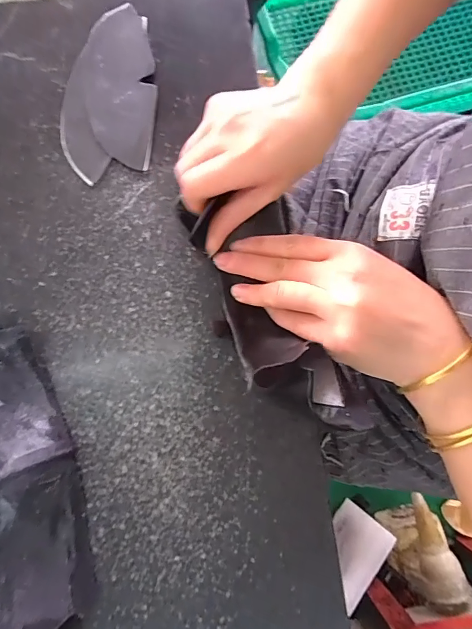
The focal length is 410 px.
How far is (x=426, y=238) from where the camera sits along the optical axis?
27.2cm

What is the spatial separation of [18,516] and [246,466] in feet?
0.457

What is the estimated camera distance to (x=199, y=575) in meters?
0.272

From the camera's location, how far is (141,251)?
11.53 inches

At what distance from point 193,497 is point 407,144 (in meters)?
0.356

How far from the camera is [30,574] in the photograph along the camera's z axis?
241mm

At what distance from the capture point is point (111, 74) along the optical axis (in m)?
0.300

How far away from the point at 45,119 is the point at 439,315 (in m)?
0.309

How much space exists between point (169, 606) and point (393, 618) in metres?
0.701

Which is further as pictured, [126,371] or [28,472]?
[126,371]

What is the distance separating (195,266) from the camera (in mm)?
294

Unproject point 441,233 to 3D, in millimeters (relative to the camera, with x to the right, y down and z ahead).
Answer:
(121, -50, 251)

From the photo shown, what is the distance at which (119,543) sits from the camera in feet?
0.885

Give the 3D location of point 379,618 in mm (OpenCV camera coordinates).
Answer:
(255, 546, 817)

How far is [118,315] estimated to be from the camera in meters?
0.286

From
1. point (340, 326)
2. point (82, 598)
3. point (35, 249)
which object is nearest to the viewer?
point (340, 326)

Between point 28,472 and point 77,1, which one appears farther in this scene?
point 77,1

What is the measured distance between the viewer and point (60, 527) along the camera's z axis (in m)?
0.255

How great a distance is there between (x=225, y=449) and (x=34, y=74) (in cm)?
32.1

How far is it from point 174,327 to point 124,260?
6.1 cm

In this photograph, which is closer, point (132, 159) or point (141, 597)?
point (141, 597)

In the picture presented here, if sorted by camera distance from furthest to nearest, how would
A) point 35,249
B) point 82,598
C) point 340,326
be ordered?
1. point 35,249
2. point 82,598
3. point 340,326

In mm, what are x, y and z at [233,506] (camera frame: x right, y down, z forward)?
(-3, 123, 278)
